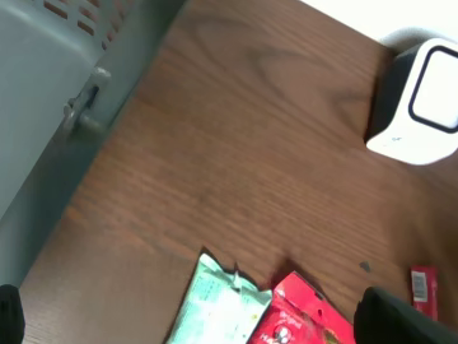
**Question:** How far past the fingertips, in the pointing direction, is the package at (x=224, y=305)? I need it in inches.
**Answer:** 8.9 in

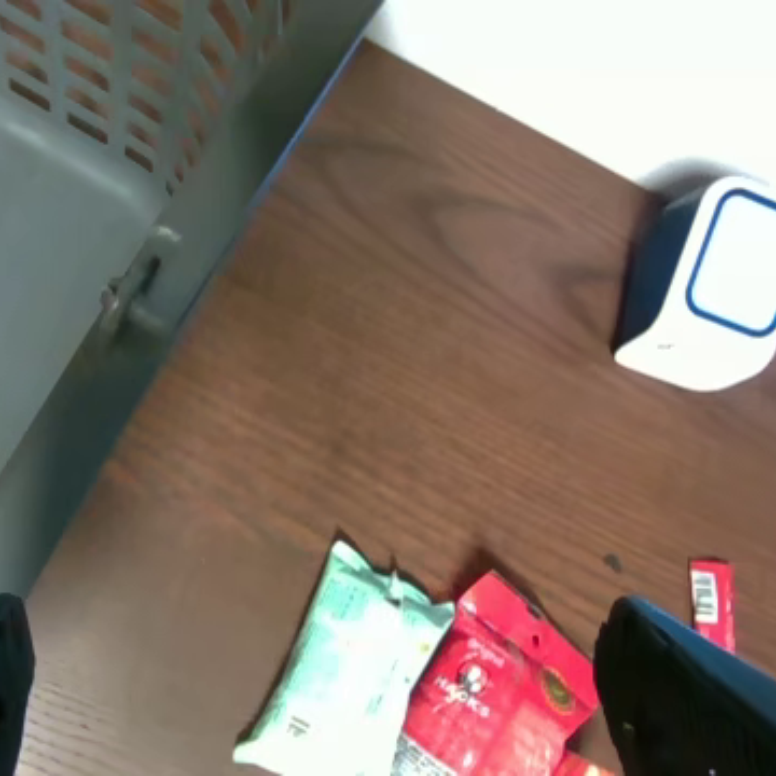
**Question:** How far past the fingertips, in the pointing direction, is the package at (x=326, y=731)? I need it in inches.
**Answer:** 7.4 in

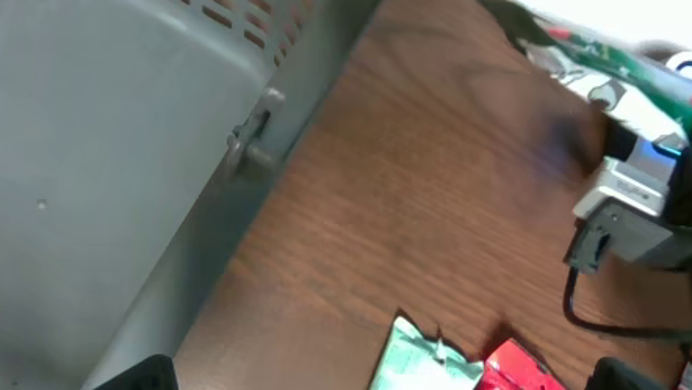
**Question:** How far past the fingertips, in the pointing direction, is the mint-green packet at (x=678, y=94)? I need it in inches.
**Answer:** 10.4 in

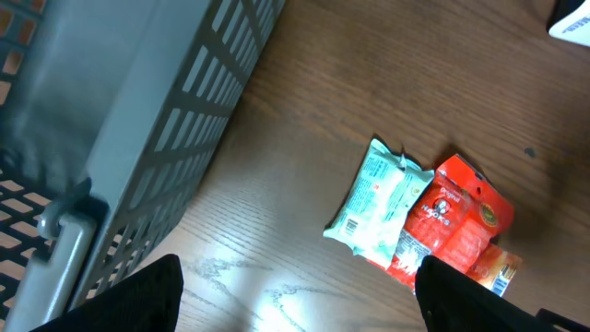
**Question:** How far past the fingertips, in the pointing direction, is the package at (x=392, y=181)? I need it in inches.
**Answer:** 9.1 in

